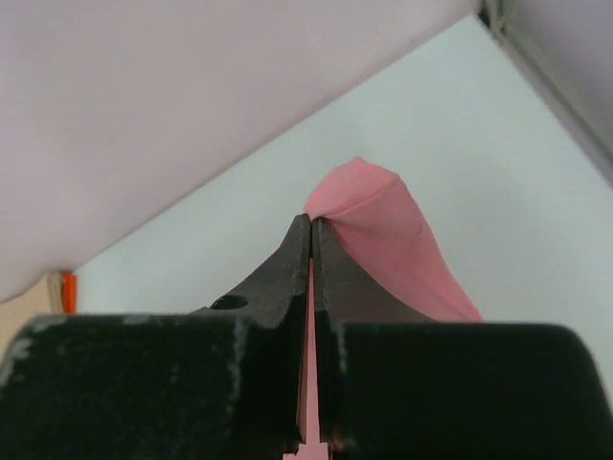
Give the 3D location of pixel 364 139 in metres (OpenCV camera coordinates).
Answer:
(0.091, -0.133, 0.577)

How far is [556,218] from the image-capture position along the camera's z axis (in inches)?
17.49

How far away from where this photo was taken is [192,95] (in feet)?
1.502

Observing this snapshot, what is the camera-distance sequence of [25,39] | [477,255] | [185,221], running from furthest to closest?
[185,221] → [477,255] → [25,39]

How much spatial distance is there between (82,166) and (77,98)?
0.330 feet

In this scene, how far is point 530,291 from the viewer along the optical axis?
428 millimetres

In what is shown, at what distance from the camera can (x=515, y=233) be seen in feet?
1.518

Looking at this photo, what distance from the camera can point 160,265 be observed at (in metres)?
0.654

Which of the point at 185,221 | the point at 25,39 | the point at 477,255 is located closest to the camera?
the point at 25,39

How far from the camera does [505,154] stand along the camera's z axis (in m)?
0.486

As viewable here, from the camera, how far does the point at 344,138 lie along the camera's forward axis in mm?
582

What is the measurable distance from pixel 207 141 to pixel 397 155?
27.9 centimetres

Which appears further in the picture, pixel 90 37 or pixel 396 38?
pixel 396 38

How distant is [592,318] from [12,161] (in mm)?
698

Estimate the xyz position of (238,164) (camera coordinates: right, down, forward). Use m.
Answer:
(-0.113, -0.100, 0.617)

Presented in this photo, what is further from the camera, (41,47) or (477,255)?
(477,255)

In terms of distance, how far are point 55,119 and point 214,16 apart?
8.60 inches

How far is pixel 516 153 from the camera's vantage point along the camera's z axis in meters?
0.478

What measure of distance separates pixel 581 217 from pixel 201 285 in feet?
1.813

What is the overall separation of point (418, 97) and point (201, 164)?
0.340m

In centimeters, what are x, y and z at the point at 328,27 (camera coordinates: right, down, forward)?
(2.7, -24.2, 45.1)

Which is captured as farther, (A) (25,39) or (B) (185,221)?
(B) (185,221)

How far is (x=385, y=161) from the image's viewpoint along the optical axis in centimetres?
55.6
